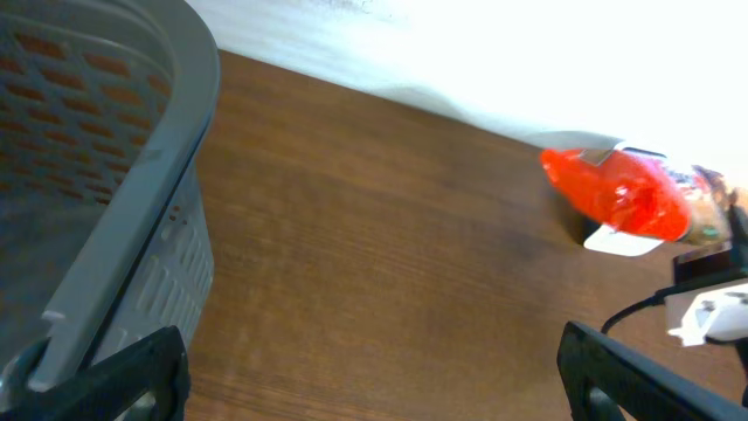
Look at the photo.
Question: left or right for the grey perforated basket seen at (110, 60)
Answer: left

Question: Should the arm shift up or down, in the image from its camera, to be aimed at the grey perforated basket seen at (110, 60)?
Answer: up

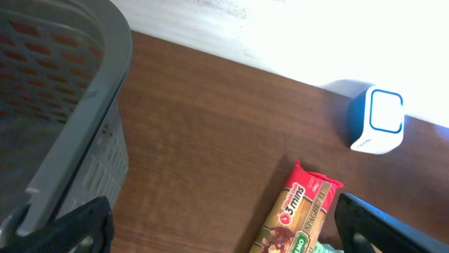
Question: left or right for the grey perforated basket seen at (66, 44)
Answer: left

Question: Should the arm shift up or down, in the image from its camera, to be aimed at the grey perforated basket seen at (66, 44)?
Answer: up

